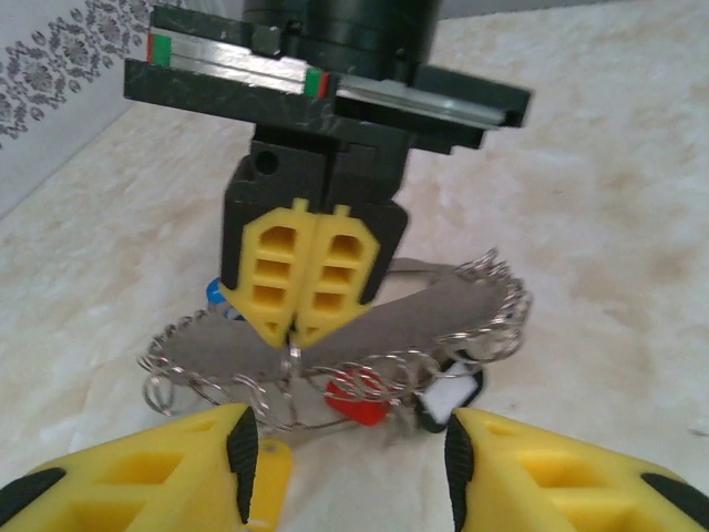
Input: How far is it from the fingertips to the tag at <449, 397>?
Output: My estimate: 0.105 m.
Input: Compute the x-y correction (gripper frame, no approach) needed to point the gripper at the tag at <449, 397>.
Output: Go 0.043 m to the right and 0.060 m down.
